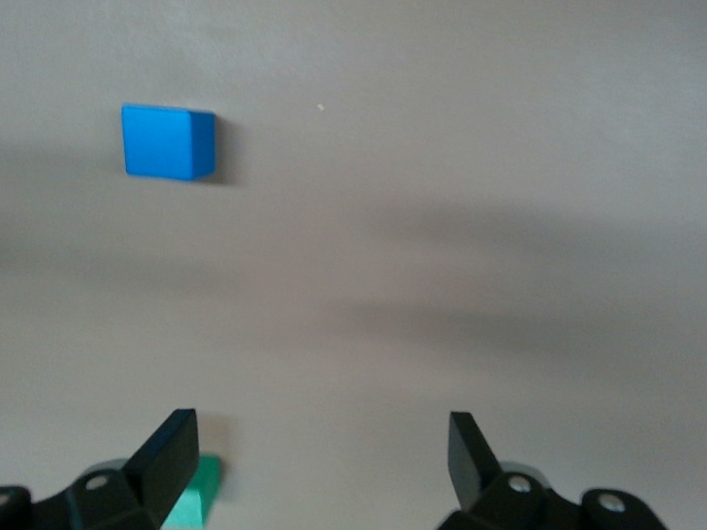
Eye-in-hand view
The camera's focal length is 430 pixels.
Checking alignment with the blue block at (168,142): does the arm go left or right?
=> Left
Using the camera on my hand, how far up or down is the blue block at (168,142) from where I point? In cm, please.
=> Up 13.0 cm
What's the approach distance from the fingertips to the blue block at (168,142)? In cm, please.
=> 15.1 cm
